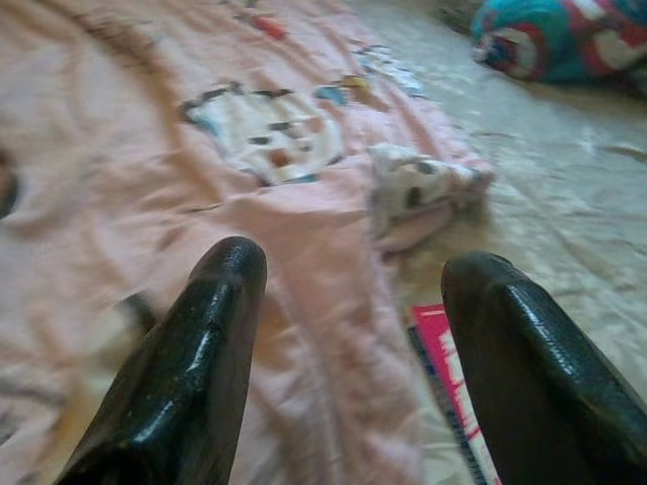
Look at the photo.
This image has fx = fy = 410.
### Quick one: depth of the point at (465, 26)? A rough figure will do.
Somewhere near 1.04 m.

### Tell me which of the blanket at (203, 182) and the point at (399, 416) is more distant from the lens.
It would be the blanket at (203, 182).

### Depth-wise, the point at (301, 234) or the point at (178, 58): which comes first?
It's the point at (301, 234).

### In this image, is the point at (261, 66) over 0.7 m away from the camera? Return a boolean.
False

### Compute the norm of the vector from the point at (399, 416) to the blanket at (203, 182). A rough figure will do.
They're about 0.24 m apart.

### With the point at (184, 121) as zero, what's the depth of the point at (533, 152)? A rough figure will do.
The point at (533, 152) is farther by 0.28 m.

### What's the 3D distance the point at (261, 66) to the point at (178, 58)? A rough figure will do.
0.11 m

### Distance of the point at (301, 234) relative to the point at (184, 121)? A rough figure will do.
~0.22 m

